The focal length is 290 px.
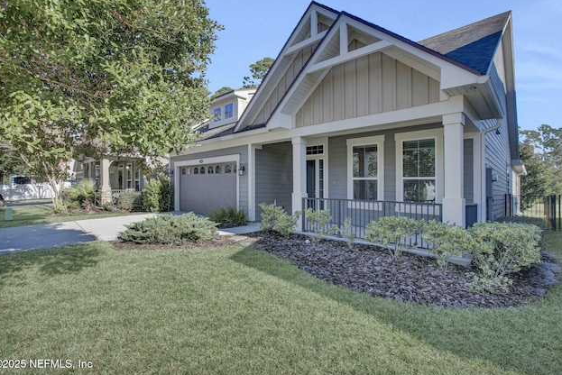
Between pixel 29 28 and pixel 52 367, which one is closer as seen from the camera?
pixel 52 367

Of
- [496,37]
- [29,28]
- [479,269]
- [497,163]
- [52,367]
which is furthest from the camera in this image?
[497,163]

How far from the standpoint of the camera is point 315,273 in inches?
203

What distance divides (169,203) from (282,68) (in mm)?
8652

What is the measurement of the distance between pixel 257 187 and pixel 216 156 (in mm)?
2523

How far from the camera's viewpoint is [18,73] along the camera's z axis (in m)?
3.18

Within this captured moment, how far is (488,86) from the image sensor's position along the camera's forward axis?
5.38 meters

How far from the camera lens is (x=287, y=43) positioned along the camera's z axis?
9.69 meters

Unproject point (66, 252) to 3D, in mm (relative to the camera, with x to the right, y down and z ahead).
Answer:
(-4657, 1420, 6368)

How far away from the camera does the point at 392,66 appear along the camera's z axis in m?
6.60

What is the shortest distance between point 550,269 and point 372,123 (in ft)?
14.7

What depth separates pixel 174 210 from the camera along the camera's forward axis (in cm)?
1443

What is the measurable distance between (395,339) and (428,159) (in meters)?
6.04

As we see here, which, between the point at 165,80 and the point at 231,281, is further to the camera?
the point at 165,80

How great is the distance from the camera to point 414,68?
627 centimetres

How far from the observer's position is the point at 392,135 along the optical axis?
8408 mm

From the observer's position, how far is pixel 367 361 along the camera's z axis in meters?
2.58

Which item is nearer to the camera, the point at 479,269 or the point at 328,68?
the point at 479,269

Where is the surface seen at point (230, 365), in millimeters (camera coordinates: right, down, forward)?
(-436, 1539, 2529)

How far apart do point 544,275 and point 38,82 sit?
8077 millimetres

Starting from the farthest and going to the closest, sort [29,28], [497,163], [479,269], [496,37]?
[497,163] → [496,37] → [479,269] → [29,28]

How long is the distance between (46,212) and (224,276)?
574 inches

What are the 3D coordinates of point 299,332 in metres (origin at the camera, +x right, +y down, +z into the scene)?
(0.19, 1.52, 3.07)
